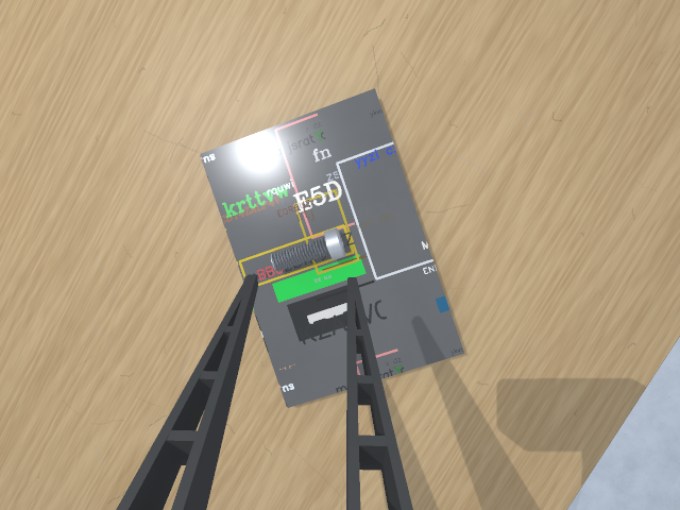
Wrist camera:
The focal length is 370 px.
Pick the nearer of the spot at [650, 503] and the spot at [145, 345].
=> the spot at [145, 345]
Could you estimate how far the bolt seen at [310, 251] is from the camera? In cm, please.
=> 22.7 cm
what is distance of the book seen at [378, 236] to the camera
In cm, please.
=> 23.9 cm
